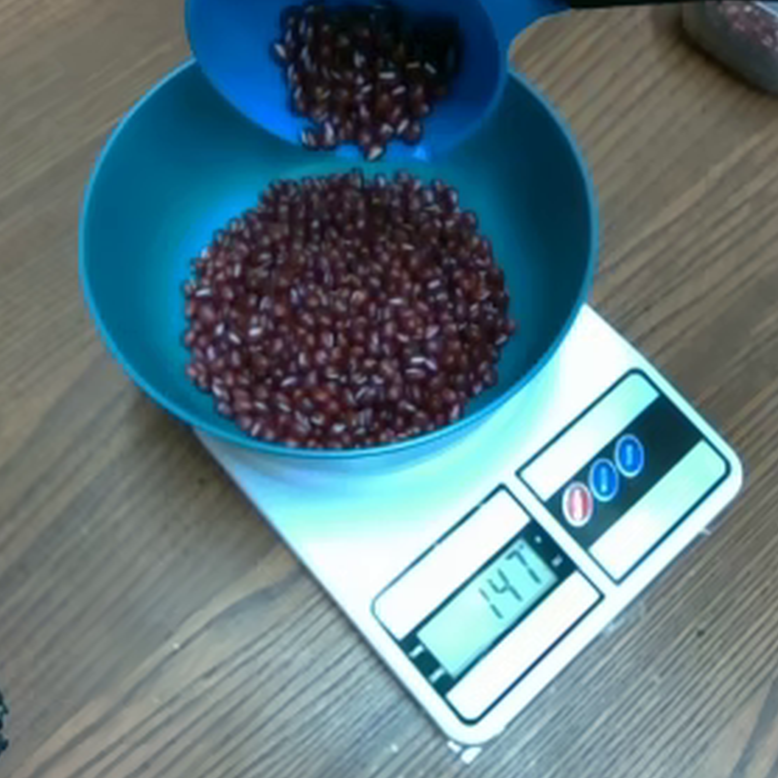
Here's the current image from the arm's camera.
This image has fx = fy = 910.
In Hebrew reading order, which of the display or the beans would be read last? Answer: the beans
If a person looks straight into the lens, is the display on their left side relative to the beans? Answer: yes
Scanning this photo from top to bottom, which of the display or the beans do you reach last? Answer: the display
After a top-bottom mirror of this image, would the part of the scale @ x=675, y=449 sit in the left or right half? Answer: right
